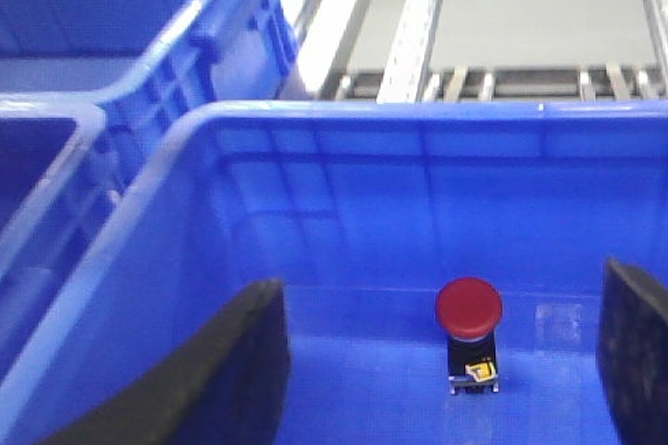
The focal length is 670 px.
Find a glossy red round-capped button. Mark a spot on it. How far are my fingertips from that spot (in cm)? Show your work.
Where the fingertips would meet: pixel (445, 322), depth ≈ 11.7 cm
Glossy red round-capped button: pixel (467, 303), depth ≈ 38.6 cm
Forward = object depth − fingertip depth = 38.6 − 11.7 = 26.9 cm
Right of the fingertips ≈ 1.9 cm
Down from the fingertips ≈ 6.3 cm
Straight-line distance = √(forward² + right² + down²) = √(26.9² + 1.9² + 6.3²) = 27.7 cm
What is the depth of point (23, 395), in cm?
27.0
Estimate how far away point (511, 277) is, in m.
0.461
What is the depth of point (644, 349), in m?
0.095
